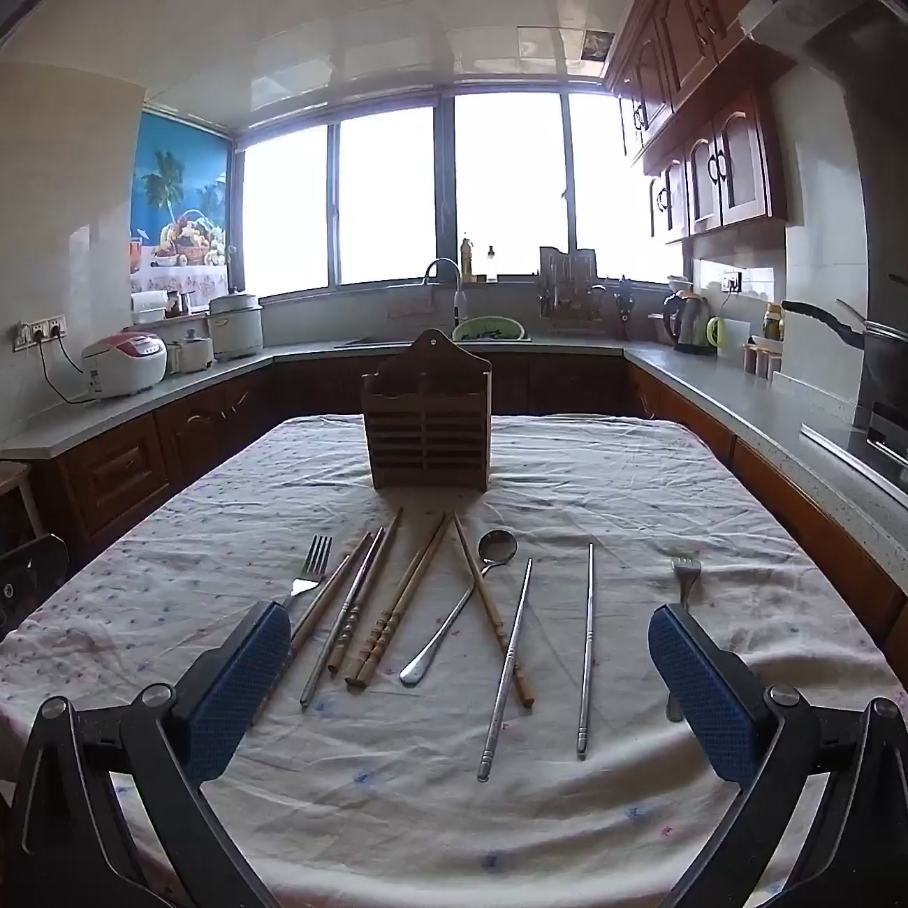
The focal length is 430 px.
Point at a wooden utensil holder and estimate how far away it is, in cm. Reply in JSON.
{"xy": [425, 405], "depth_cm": 48.3}
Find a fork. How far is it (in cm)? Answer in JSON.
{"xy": [689, 568], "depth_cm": 33.0}
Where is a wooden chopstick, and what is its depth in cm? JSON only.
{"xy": [526, 695], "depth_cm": 23.7}
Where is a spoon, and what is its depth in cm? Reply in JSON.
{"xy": [499, 543], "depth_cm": 38.6}
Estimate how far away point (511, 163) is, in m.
1.863
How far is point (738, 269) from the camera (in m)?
1.405
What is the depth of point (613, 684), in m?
0.241
